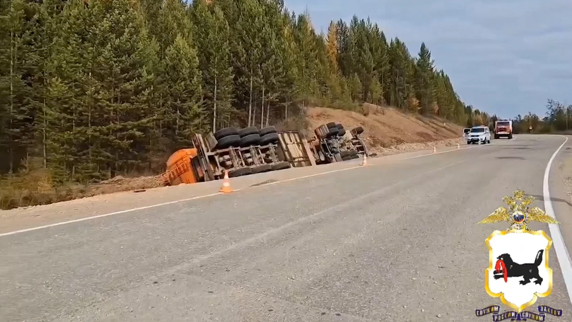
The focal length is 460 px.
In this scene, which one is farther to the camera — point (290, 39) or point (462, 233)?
point (290, 39)

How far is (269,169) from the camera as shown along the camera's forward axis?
19303 millimetres

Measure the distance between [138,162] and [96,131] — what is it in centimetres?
441

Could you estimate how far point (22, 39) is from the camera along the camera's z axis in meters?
25.3

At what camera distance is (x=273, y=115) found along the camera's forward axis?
4718 centimetres

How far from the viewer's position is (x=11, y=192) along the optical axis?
1204cm

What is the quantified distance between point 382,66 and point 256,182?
68333 mm

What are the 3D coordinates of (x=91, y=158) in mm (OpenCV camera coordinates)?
(-11500, -129, 27234)

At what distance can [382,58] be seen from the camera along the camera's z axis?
78.1 m

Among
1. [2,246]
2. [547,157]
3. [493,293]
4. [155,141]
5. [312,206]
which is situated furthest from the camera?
[155,141]

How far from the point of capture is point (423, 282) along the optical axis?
474 cm

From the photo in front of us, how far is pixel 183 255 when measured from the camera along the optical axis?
5.74m

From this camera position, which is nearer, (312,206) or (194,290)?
(194,290)

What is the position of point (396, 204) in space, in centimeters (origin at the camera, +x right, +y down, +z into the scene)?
(233, 92, 967)

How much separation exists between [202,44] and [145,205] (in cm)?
2843

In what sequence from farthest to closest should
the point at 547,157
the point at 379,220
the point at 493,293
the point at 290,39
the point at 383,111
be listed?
1. the point at 383,111
2. the point at 290,39
3. the point at 547,157
4. the point at 379,220
5. the point at 493,293

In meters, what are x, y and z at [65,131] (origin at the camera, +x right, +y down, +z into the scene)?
(-12.83, -1.74, 26.82)

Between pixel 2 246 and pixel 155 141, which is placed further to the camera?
pixel 155 141

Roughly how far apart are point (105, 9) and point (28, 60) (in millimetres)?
6210

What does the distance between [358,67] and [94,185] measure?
5990 centimetres

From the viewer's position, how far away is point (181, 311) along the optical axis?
3.97 m

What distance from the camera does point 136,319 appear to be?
3.80 metres

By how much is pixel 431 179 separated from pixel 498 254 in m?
10.9
